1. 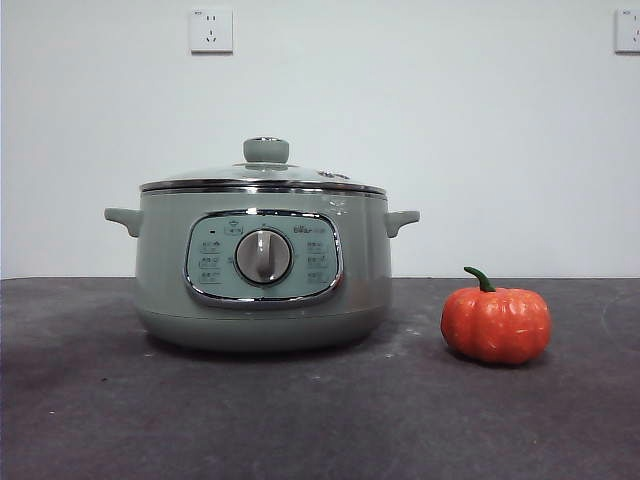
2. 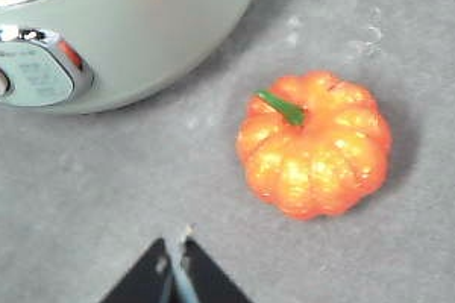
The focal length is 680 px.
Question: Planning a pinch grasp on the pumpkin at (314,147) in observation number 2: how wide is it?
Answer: about 3.2 in

